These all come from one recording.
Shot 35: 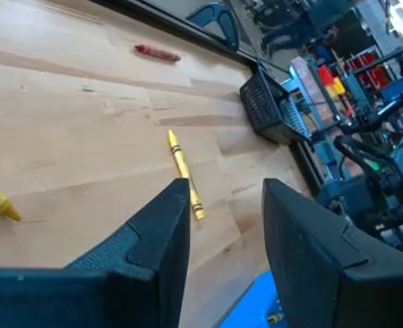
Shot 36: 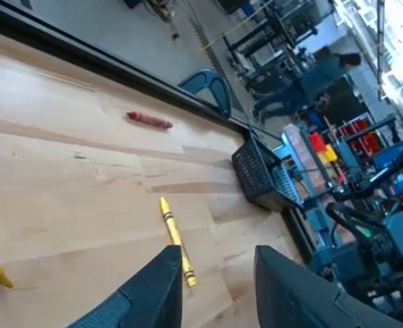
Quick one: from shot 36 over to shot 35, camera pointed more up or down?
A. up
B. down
B
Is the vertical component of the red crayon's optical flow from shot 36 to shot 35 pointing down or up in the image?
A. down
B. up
B
